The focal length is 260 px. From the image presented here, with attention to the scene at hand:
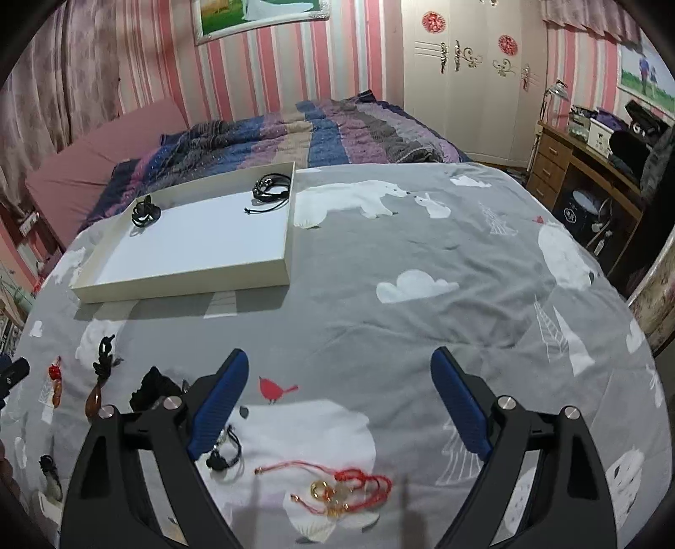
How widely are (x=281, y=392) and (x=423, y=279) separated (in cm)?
16.8

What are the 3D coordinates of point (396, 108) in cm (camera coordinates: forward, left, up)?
(182.2, -49.8, 143.3)

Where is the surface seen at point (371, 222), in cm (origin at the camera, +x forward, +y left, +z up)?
(31.4, -4.2, 6.8)

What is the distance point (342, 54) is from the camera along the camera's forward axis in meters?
1.878

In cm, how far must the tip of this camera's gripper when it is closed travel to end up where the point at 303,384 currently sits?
7.5

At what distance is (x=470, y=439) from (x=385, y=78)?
2.946 metres

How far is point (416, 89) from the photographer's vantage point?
169.8 centimetres

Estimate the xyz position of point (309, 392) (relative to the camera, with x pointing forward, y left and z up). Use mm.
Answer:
(179, 21, -85)

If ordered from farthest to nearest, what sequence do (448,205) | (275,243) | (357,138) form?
(357,138), (448,205), (275,243)

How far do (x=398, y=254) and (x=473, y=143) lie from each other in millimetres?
2523

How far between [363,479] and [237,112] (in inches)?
119.83

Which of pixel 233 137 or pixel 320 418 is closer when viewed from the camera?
pixel 320 418

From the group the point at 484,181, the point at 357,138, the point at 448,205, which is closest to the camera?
the point at 448,205

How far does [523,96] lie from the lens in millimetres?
1584

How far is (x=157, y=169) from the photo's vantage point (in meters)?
1.205

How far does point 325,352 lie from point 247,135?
5.121 ft

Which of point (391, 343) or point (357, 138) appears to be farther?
point (357, 138)

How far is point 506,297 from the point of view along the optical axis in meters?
0.223

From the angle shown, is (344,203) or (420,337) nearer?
(420,337)

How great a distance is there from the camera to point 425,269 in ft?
0.842

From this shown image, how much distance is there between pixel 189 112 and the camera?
210.7cm

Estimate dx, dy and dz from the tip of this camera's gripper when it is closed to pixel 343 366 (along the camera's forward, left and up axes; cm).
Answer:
(6.3, -0.3, -3.2)

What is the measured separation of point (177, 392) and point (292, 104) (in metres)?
2.857

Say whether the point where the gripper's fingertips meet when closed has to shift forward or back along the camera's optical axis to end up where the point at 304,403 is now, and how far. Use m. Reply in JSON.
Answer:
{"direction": "forward", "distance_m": 0.044}

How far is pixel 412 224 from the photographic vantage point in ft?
1.011

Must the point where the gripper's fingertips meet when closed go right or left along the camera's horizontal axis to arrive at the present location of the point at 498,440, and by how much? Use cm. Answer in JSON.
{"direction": "right", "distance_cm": 4.4}

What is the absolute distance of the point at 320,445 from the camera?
0.150 m
